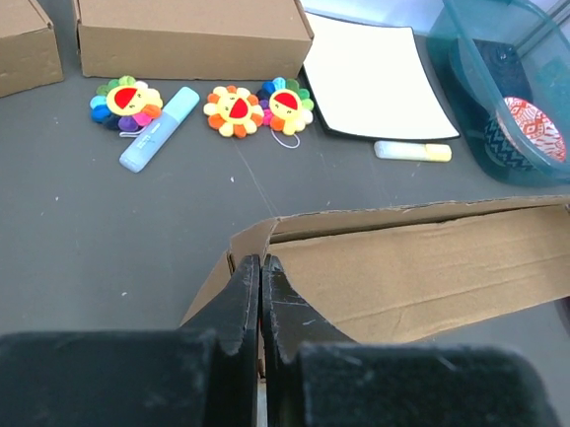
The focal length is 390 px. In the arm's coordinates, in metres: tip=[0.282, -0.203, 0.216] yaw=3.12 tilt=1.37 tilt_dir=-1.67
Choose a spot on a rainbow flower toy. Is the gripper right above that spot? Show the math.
Rainbow flower toy: at (126, 105)
Spot straight below the gripper: (261, 266)
Gap right in the image ≈ -0.081 m
Gap up in the image ≈ 0.227 m
Image right, in the arm's axes = (cos(yaw), sin(yaw)) = (cos(3.12), sin(3.12)) = (-1.000, 0.022)
Image up, in the arm's axes = (-sin(yaw), cos(yaw)) = (-0.022, -1.000)
Move = gap right × image right + gap up × image up = -0.081 × (-1.000, 0.022) + 0.227 × (-0.022, -1.000) = (0.076, -0.229) m
New position = tip + move = (0.282, -0.203) + (0.076, -0.229) = (0.358, -0.432) m
Distance to move = √(0.076² + (-0.229)²) = 0.241 m
Lined up (within 0.02 m)? 0.241 ≥ 0.02, so no
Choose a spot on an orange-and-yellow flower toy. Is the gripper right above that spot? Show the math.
Orange-and-yellow flower toy: at (233, 109)
Spot straight below the gripper: (261, 266)
Gap right in the image ≈ 0.029 m, after correcting for the viewing angle (in raw pixels, the point is left of the landing spot)
Gap up in the image ≈ 0.252 m
Image right, in the arm's axes = (cos(yaw), sin(yaw)) = (cos(3.12), sin(3.12)) = (-1.000, 0.022)
Image up, in the arm's axes = (-sin(yaw), cos(yaw)) = (-0.022, -1.000)
Move = gap right × image right + gap up × image up = 0.029 × (-1.000, 0.022) + 0.252 × (-0.022, -1.000) = (-0.035, -0.251) m
New position = tip + move = (0.282, -0.203) + (-0.035, -0.251) = (0.247, -0.454) m
Distance to move = √((-0.035)² + (-0.251)²) = 0.253 m
Lined up (within 0.02 m)? 0.253 ≥ 0.02, so no
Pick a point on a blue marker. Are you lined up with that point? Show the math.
Blue marker: at (146, 146)
Spot straight below the gripper: (261, 266)
Gap right in the image ≈ -0.055 m
Gap up in the image ≈ 0.186 m
Image right, in the arm's axes = (cos(yaw), sin(yaw)) = (cos(3.12), sin(3.12)) = (-1.000, 0.022)
Image up, in the arm's axes = (-sin(yaw), cos(yaw)) = (-0.022, -1.000)
Move = gap right × image right + gap up × image up = -0.055 × (-1.000, 0.022) + 0.186 × (-0.022, -1.000) = (0.051, -0.187) m
New position = tip + move = (0.282, -0.203) + (0.051, -0.187) = (0.333, -0.390) m
Distance to move = √(0.051² + (-0.187)²) = 0.194 m
Lined up (within 0.02 m)? 0.194 ≥ 0.02, so no
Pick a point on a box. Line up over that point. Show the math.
Box: at (180, 29)
Spot straight below the gripper: (261, 266)
Gap right in the image ≈ -0.041 m
Gap up in the image ≈ 0.304 m
Image right, in the arm's axes = (cos(yaw), sin(yaw)) = (cos(3.12), sin(3.12)) = (-1.000, 0.022)
Image up, in the arm's axes = (-sin(yaw), cos(yaw)) = (-0.022, -1.000)
Move = gap right × image right + gap up × image up = -0.041 × (-1.000, 0.022) + 0.304 × (-0.022, -1.000) = (0.034, -0.305) m
New position = tip + move = (0.282, -0.203) + (0.034, -0.305) = (0.316, -0.508) m
Distance to move = √(0.034² + (-0.305)²) = 0.307 m
Lined up to begin with (within 0.02 m)? 0.307 ≥ 0.02, so no
